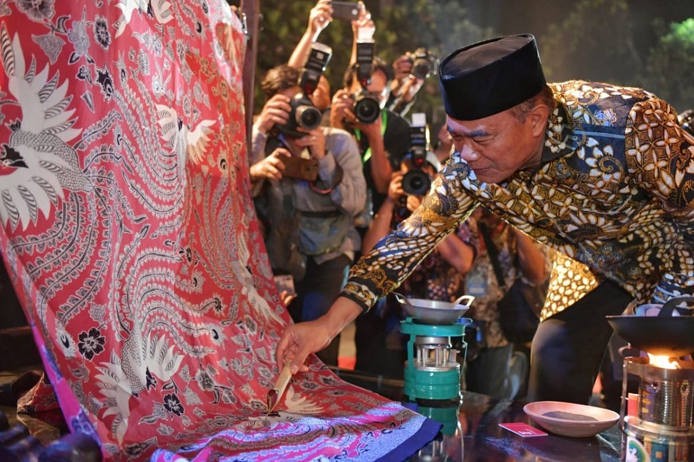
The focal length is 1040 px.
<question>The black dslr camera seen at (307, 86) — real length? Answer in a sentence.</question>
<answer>Tip to tip, the black dslr camera seen at (307, 86) measures about 0.38 m.</answer>
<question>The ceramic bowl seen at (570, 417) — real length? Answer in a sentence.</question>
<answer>Tip to tip, the ceramic bowl seen at (570, 417) measures about 0.26 m.</answer>
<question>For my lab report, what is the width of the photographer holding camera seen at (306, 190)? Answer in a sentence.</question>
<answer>The photographer holding camera seen at (306, 190) is roughly 0.43 m across.</answer>
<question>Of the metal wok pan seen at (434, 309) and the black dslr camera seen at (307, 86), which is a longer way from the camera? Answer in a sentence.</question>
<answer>Between the metal wok pan seen at (434, 309) and the black dslr camera seen at (307, 86), the more distant from the lens is the black dslr camera.</answer>
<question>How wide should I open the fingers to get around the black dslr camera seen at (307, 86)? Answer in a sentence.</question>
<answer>The width across the black dslr camera seen at (307, 86) works out to 0.12 m.</answer>
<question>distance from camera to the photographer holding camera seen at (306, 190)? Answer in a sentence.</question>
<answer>The range from the camera to the photographer holding camera seen at (306, 190) is 4.14 m.</answer>
